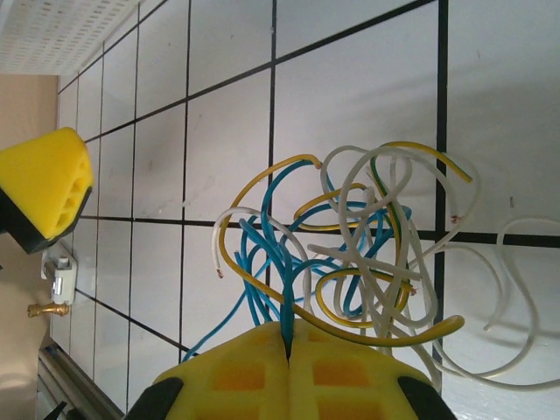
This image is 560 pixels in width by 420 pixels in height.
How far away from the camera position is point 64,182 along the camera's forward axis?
7.59 inches

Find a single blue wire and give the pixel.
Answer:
(285, 306)

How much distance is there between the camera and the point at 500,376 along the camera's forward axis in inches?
4.85

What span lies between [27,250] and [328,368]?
0.206 m

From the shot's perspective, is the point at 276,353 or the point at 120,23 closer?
the point at 276,353

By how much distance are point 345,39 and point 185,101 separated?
0.154m

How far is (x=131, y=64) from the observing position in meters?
0.359

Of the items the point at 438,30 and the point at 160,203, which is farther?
the point at 160,203

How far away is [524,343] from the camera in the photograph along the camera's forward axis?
0.119 m

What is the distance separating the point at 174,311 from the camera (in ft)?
0.935

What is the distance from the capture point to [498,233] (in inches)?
4.92

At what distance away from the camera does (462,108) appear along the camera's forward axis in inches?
5.30

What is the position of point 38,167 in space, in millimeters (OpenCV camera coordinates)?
(-134, -26, 191)

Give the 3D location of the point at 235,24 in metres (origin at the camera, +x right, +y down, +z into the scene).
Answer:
(-0.030, -0.130, 0.237)

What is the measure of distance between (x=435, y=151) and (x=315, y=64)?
0.085 meters

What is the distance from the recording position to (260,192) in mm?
215

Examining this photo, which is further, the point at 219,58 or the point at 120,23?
the point at 120,23

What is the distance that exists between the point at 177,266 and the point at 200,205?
0.060m
